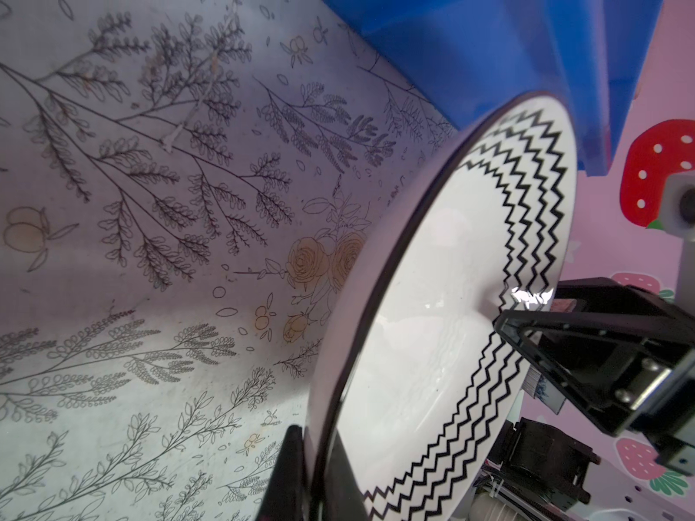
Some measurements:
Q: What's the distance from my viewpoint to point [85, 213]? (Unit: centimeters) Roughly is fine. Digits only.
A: 9
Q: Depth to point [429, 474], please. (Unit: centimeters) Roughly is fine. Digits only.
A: 18
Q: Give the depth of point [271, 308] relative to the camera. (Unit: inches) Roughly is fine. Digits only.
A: 6
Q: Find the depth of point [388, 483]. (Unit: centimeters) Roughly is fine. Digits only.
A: 17
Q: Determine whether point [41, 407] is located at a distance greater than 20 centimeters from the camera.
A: no
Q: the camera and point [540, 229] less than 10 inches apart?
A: yes
